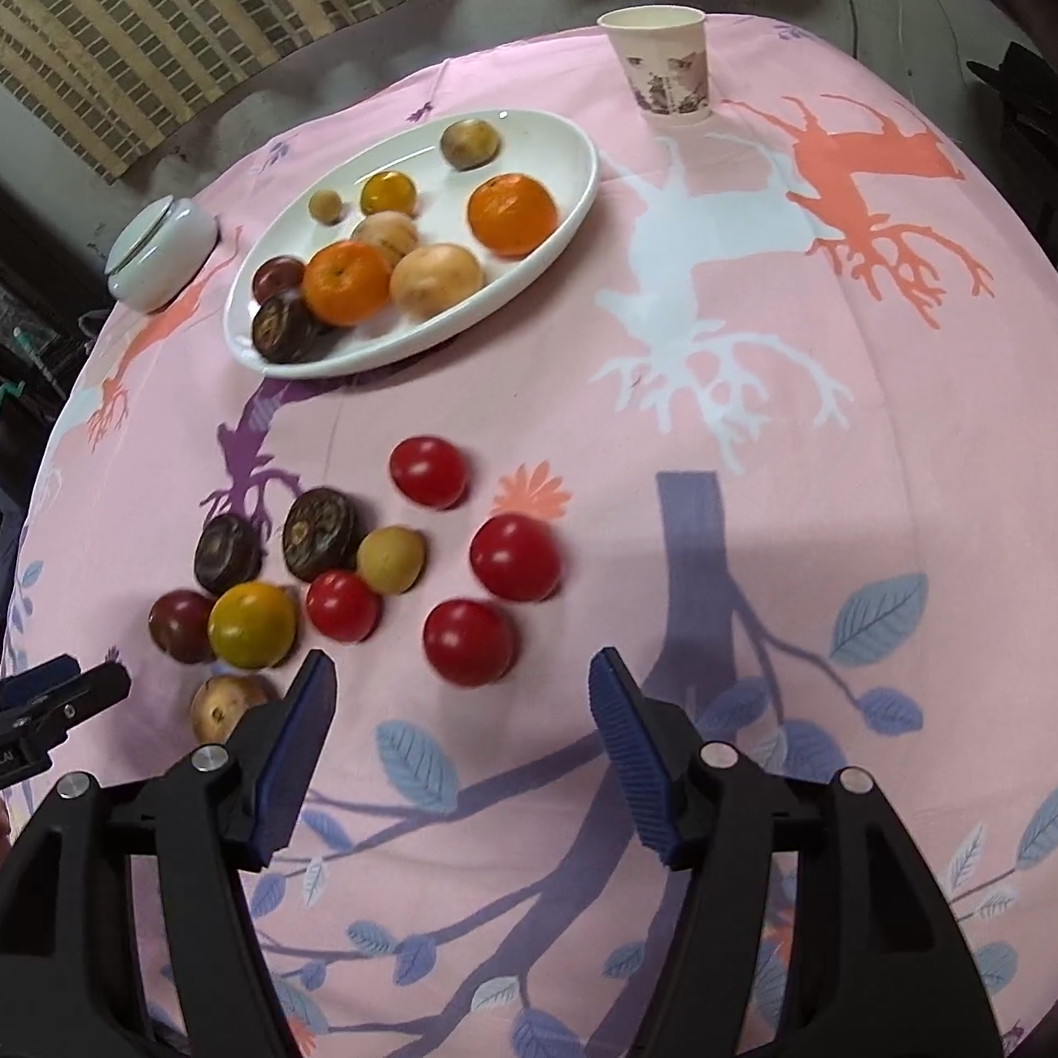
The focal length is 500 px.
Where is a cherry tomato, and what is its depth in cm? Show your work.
Position in the image: (469, 644)
Edges: (423, 643), (515, 643)
Apparent span = 515 - 423 = 92 px
True span ≈ 3.1 cm
Depth = focal length * true span / apparent span = 500 * 3.1 / 92 = 16.8 cm
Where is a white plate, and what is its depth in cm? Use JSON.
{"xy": [546, 148], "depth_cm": 25.1}
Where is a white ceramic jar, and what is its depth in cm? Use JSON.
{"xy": [157, 255], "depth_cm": 37.8}
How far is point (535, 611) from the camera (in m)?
0.18
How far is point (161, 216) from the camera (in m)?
0.37
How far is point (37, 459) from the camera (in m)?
1.32
